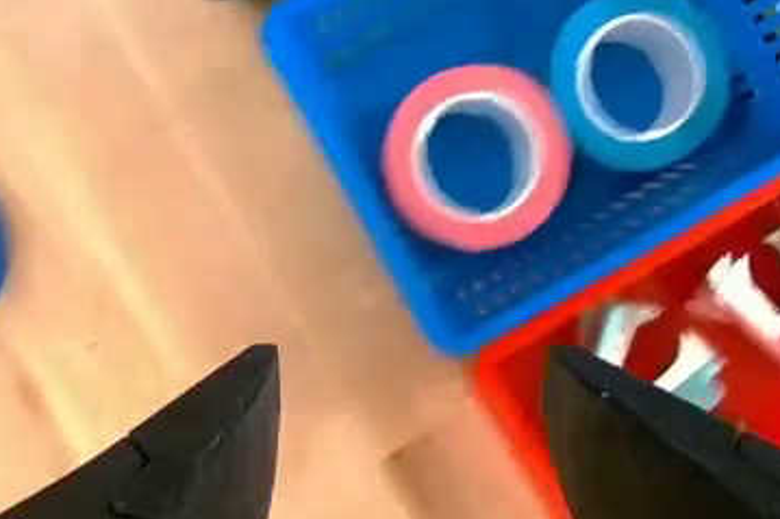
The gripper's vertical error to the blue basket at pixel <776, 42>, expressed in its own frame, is 4.1 cm up.
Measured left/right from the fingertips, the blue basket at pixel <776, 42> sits 12.4 cm to the right.
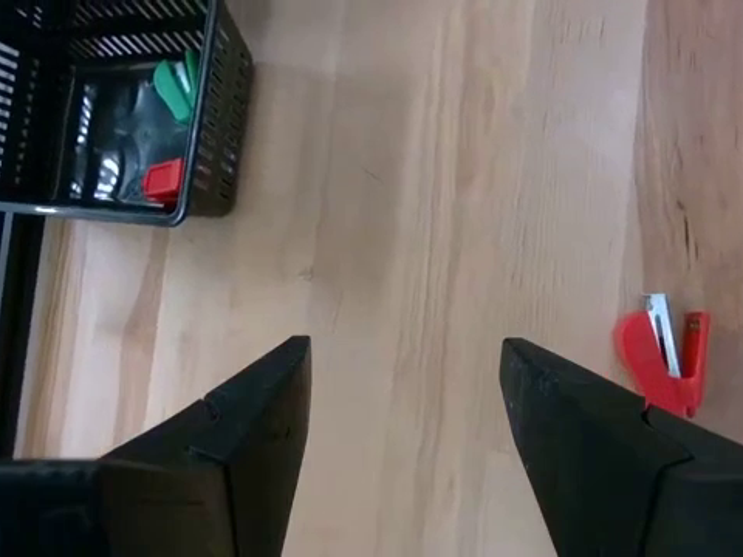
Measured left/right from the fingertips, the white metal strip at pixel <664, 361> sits 9.7 cm to the right.
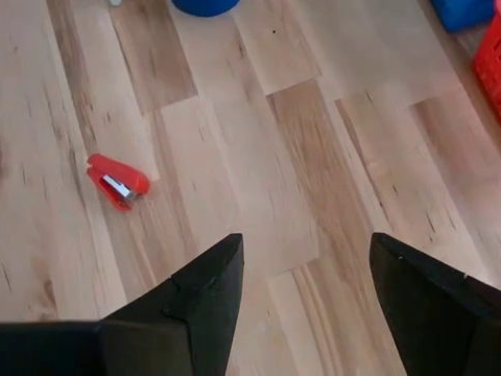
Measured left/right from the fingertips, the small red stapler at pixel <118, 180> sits 11.5 cm to the left.
